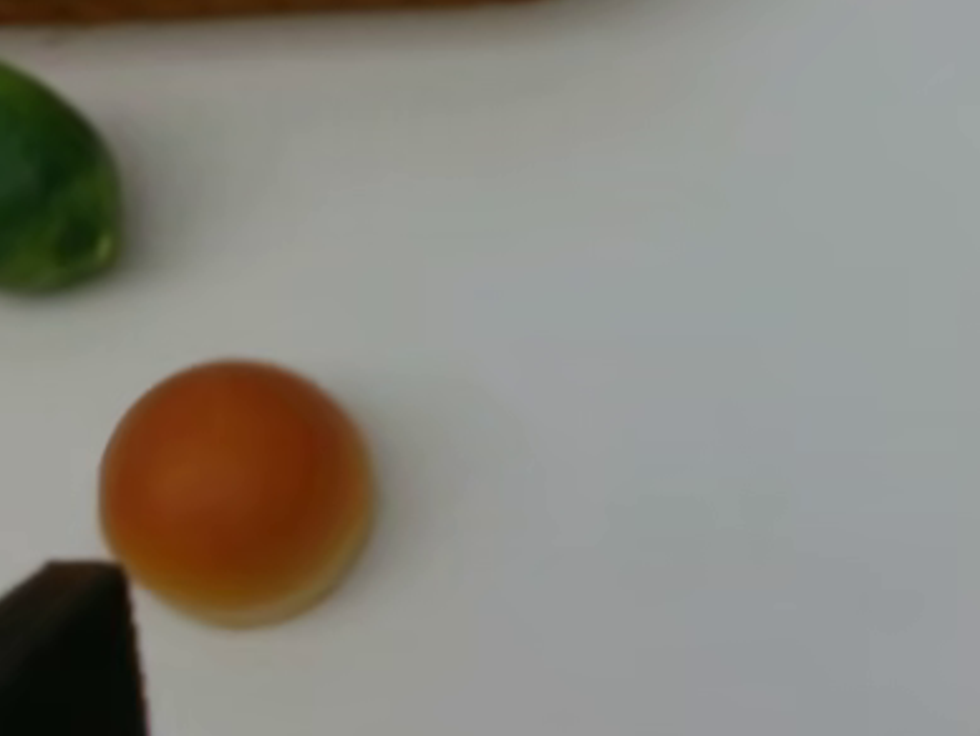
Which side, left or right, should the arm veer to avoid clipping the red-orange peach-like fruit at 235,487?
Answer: Right.
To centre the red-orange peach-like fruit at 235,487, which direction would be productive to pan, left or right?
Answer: Left.
